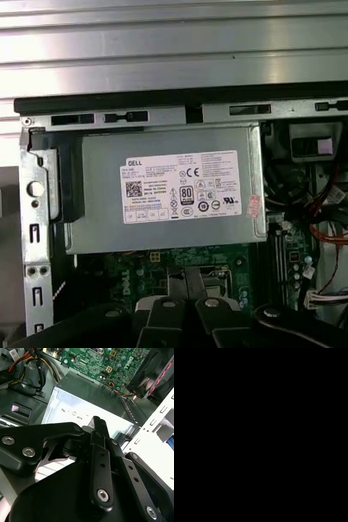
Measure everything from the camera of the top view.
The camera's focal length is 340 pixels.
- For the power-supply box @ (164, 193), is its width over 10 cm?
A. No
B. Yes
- A
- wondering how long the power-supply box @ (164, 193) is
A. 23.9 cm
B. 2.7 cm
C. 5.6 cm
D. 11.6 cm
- D
